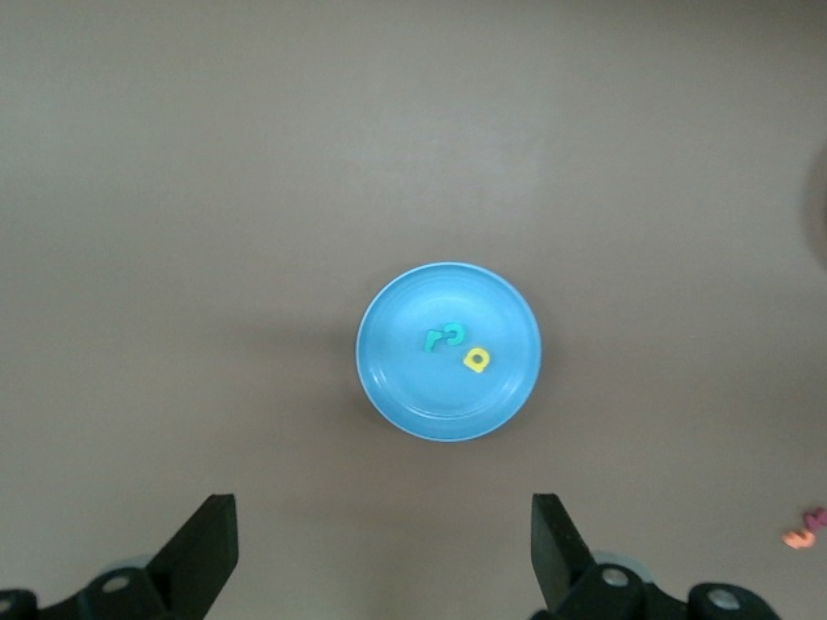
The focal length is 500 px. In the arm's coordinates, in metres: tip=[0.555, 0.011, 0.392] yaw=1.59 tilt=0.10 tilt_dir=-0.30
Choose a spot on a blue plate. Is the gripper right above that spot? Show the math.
Blue plate: at (449, 335)
Spot straight below the gripper: (419, 306)
Error right in the picture ≈ 0.032 m
Error up in the picture ≈ -0.033 m
Picture right, in the arm's axes = (cos(yaw), sin(yaw)) = (cos(1.59), sin(1.59)) = (-0.019, 1.000)
Picture up, in the arm's axes = (-sin(yaw), cos(yaw)) = (-1.000, -0.019)
Move = error right * picture right + error up * picture up = 0.032 * (-0.019, 1.000) + (-0.033) * (-1.000, -0.019) = (0.032, 0.033) m
New position = tip + move = (0.555, 0.011) + (0.032, 0.033) = (0.587, 0.044) m
Distance to move = sqrt(0.032^2 + 0.033^2) = 0.046 m
Lined up (within 0.02 m)? 0.046 >= 0.02, so no
